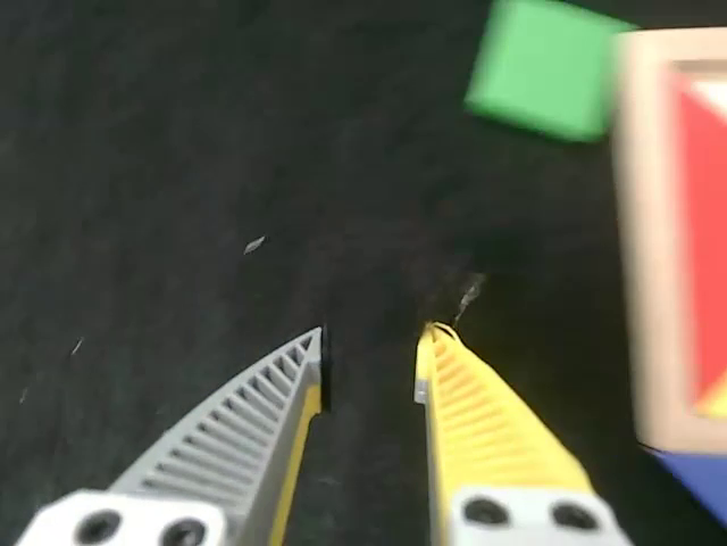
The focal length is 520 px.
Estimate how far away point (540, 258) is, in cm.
15.6
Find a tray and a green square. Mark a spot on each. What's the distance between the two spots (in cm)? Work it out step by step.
Tray: at (646, 228), depth: about 15.0 cm
Green square: at (540, 68), depth: about 15.1 cm
Offset in the image plane: about 5.6 cm
Depth offset = 15.1 - 15.0 = 0.1 cm
Total distance = sqrt(offset in the image plane^2 + depth offset^2) = sqrt(5.6^2 + 0.1^2) = 5.6 cm
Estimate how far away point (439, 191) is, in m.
0.159
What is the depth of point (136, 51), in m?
0.170
